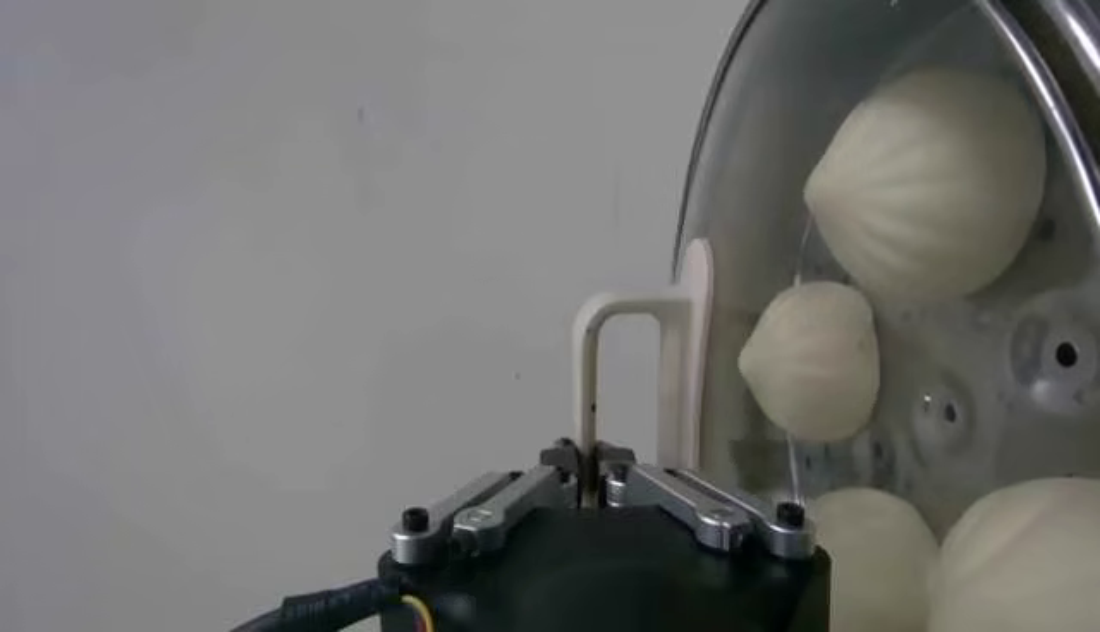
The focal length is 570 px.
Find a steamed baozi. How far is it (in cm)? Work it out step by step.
Position in the image: (808, 363)
Endpoints: (808, 284), (808, 440)
Size in the image = 440 - 284 = 156 px
Physical size ≈ 7.3 cm
Distance = focal length * physical size / size in the image = 570 * 7.3 / 156 = 26.7 cm
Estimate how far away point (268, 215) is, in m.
0.49
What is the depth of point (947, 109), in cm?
19.4
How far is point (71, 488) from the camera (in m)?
0.54
